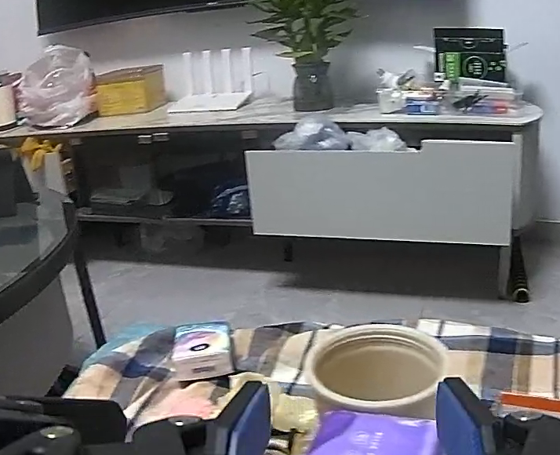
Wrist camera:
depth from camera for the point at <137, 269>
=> About 1.64 m.
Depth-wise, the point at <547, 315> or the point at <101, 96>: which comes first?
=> The point at <547, 315>.
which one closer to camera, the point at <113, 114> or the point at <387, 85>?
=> The point at <387, 85>.
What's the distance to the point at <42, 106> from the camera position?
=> About 1.51 m.
